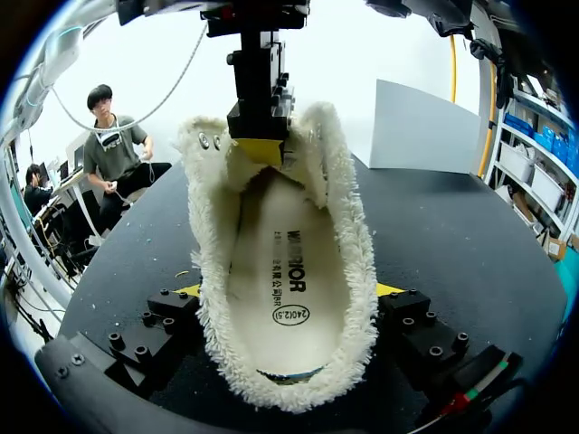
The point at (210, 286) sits 0.067m from the camera.
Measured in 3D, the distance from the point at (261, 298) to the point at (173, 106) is 1.705m.
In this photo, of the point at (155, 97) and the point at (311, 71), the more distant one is the point at (155, 97).
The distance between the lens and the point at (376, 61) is 0.848m.
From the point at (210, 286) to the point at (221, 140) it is 0.088m.
